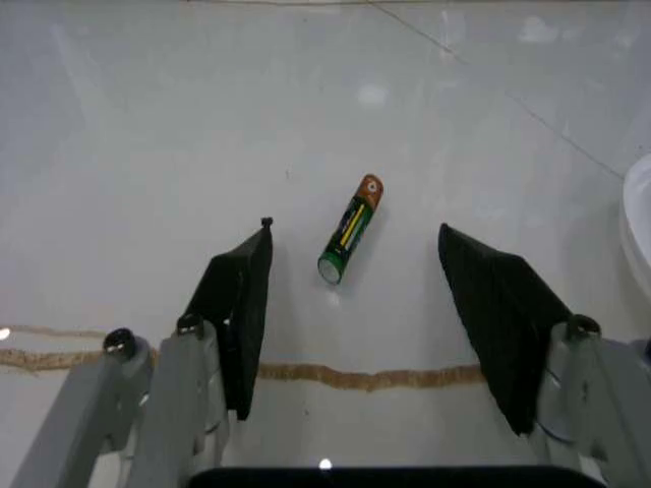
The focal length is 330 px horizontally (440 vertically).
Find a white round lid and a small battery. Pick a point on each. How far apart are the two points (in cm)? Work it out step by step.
White round lid: at (639, 225), depth: about 12.0 cm
Small battery: at (349, 241), depth: about 11.7 cm
Offset in the image plane: about 10.8 cm
Depth offset = 12.0 - 11.7 = 0.3 cm
Distance = sqrt(offset in the image plane^2 + depth offset^2) = sqrt(10.8^2 + 0.3^2) = 10.8 cm
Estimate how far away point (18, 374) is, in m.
0.10
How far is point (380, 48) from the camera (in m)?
0.22
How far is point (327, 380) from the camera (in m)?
0.10
